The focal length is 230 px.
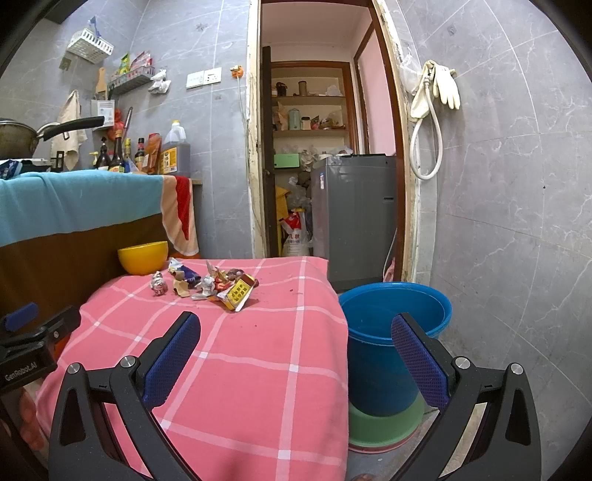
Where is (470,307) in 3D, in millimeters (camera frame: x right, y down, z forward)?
(652, 224, 632)

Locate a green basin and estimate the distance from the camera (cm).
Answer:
(385, 425), 38.3 cm

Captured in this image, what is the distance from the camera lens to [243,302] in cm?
30.3

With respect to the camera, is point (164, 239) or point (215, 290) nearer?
point (215, 290)

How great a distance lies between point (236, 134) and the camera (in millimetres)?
805

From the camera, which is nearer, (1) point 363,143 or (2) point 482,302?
(2) point 482,302

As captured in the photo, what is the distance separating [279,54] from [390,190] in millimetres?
1764

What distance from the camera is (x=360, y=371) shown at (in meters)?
0.379

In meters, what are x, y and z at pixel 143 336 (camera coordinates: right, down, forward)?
(-0.193, 0.115, 0.228)

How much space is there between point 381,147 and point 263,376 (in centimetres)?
169.2

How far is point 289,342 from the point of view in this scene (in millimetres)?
237

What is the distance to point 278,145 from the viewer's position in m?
1.965

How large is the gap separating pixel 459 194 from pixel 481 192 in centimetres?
12.8

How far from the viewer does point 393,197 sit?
1229mm

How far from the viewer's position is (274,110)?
181.8cm

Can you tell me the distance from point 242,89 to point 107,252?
2.591 ft

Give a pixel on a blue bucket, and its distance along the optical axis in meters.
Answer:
[373, 313], 0.541 meters

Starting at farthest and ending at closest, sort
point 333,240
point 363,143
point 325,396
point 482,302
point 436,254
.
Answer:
1. point 363,143
2. point 333,240
3. point 436,254
4. point 482,302
5. point 325,396

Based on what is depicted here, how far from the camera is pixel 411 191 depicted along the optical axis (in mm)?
875
